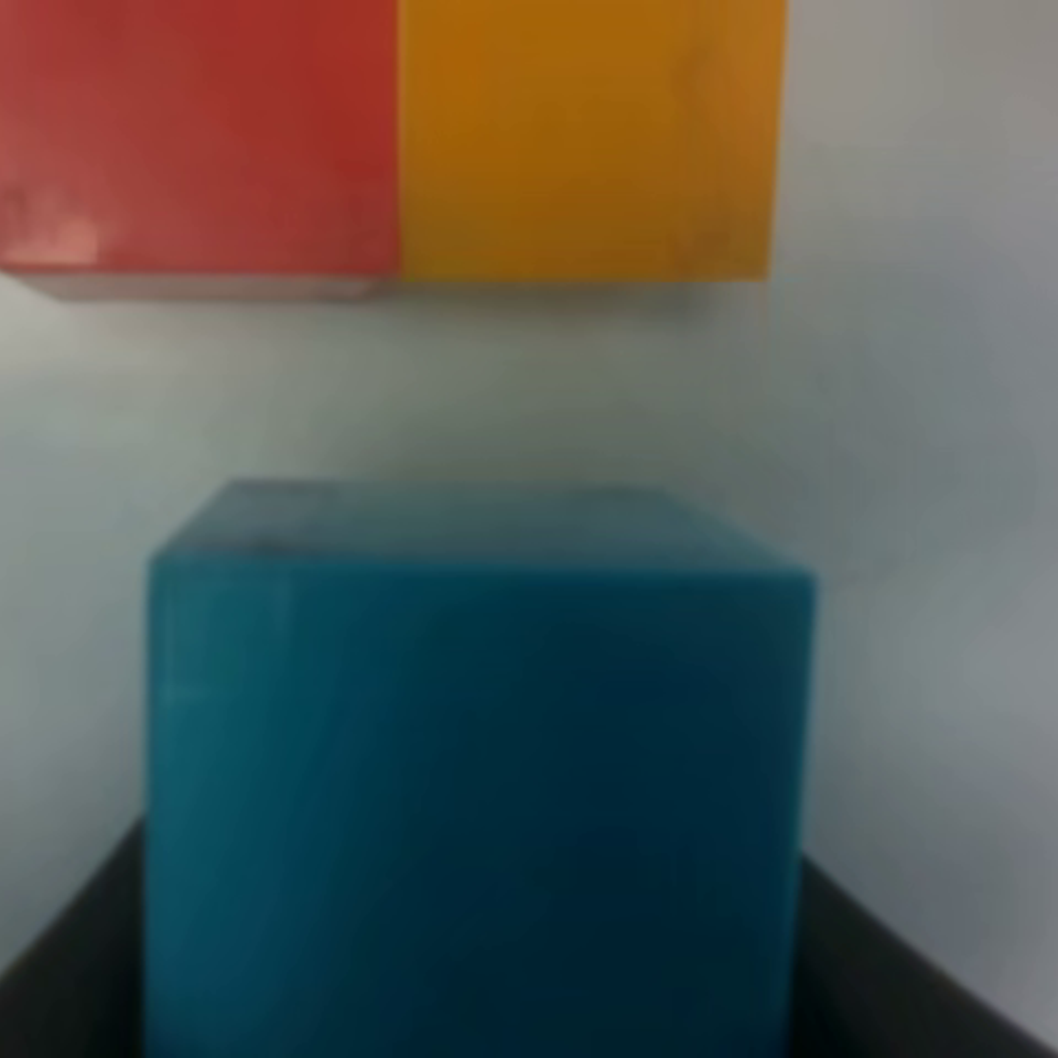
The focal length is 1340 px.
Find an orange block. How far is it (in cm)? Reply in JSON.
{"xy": [587, 142], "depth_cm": 14.0}
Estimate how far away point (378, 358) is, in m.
0.180
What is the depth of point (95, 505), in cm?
17.9
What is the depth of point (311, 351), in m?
0.179
